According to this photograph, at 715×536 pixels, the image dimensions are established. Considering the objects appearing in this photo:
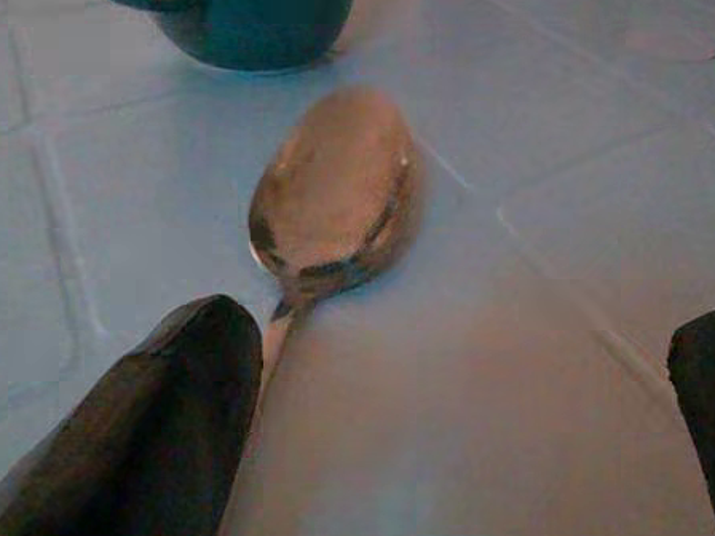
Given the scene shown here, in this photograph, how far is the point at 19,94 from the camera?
0.23 metres

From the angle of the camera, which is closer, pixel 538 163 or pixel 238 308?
pixel 238 308

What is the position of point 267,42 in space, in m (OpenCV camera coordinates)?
(-0.029, -0.075, 0.221)

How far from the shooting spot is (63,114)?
0.22m

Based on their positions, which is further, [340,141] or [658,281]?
[340,141]

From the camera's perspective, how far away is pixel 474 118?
21.6cm

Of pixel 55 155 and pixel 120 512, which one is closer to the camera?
pixel 120 512

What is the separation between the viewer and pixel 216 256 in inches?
6.26

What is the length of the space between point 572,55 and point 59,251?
0.671ft

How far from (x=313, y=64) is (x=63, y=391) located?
0.510ft

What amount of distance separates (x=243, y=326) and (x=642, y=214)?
127 mm

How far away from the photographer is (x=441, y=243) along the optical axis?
0.17 metres

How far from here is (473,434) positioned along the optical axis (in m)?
0.12

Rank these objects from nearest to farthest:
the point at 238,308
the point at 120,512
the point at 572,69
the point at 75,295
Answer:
the point at 120,512 < the point at 238,308 < the point at 75,295 < the point at 572,69

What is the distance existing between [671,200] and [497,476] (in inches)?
4.39

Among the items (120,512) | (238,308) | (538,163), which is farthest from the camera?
(538,163)

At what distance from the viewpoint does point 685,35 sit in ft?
0.91

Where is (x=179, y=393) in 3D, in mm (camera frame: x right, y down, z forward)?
(-20, 14, 73)

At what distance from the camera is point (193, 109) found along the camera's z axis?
0.717 ft

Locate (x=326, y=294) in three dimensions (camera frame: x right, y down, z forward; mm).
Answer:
(-7, 6, 147)

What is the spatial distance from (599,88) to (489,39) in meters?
0.06

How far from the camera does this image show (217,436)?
84mm

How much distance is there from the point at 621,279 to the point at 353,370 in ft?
0.24
